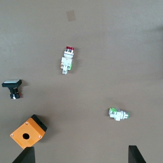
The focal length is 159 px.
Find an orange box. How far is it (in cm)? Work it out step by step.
Location: (28, 131)
Edge pixels: (22, 124), (37, 141)
Size in pixels = sqrt((37 - 22)**2 + (141 - 124)**2) = 23 px
Actual size ~ 7.2 cm
Depth = focal length * actual size / size in pixels = 159 * 7.2 / 23 = 49.8 cm
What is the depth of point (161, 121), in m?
0.56
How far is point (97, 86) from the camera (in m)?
0.53
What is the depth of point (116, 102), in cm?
54.0
